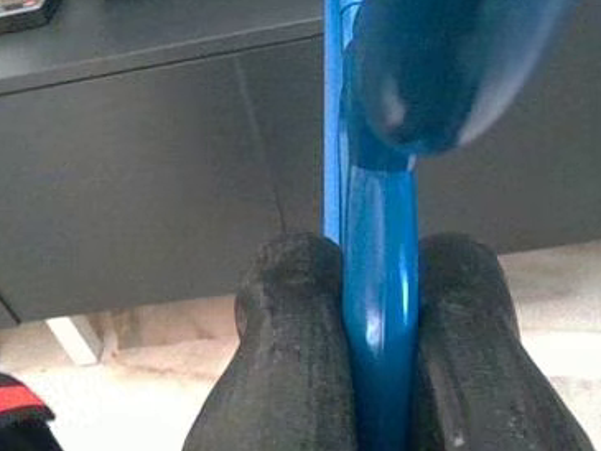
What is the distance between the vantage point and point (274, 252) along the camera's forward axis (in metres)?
0.089

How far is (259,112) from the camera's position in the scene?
66.3cm

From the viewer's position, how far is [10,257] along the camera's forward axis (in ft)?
2.661

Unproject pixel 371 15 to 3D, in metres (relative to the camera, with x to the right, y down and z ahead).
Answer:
(0.007, -0.020, 0.064)

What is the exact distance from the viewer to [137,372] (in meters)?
1.086

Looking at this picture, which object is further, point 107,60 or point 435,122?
point 107,60

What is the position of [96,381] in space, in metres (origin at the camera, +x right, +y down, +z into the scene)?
(-0.331, 0.253, 1.093)

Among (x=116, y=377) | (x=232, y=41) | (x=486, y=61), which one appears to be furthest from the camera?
(x=116, y=377)

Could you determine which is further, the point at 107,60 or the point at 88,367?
the point at 88,367

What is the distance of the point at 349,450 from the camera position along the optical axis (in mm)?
61

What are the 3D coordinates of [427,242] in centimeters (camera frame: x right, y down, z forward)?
(1.7, 0.2, 9.1)

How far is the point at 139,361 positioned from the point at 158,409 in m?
0.109

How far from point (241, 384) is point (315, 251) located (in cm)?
2.5

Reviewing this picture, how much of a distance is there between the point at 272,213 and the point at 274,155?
3.25 inches

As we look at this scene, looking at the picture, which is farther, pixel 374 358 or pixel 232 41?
pixel 232 41

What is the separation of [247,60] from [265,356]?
22.79 inches

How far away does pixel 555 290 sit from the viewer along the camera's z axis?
3.382 ft

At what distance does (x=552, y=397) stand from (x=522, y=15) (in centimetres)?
3.7

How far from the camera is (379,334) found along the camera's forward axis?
0.073 m

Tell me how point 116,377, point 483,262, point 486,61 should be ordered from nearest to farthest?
1. point 486,61
2. point 483,262
3. point 116,377

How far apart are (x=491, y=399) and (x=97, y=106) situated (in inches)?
25.64

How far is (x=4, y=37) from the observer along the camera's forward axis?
0.720 m

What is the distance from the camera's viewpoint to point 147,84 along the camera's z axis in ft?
2.114
